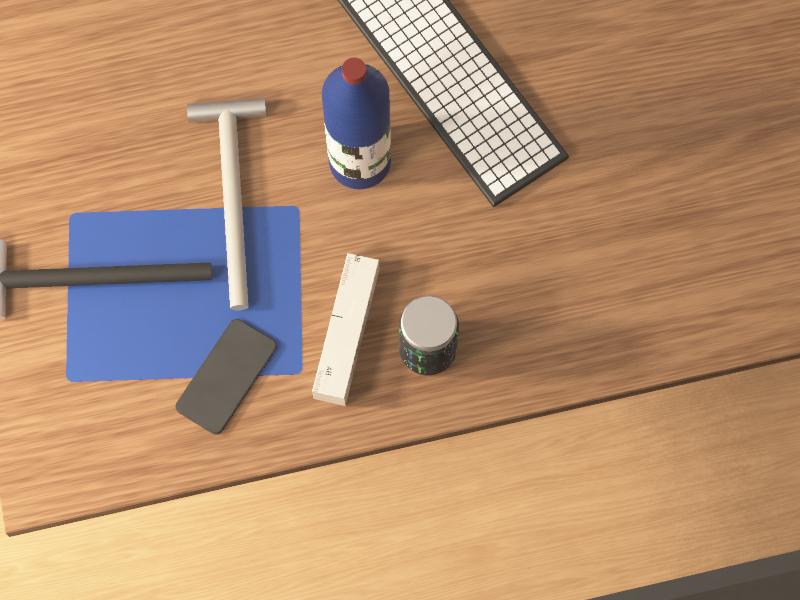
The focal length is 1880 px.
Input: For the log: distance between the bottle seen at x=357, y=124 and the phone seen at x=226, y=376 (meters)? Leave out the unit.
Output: 0.4
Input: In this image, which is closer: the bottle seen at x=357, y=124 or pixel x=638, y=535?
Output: bottle seen at x=357, y=124
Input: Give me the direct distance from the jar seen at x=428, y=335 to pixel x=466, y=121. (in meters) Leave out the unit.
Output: 0.4
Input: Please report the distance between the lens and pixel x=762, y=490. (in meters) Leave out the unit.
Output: 3.4
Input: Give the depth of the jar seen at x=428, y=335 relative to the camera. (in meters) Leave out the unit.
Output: 2.4
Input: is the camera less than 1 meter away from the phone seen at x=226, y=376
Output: No.
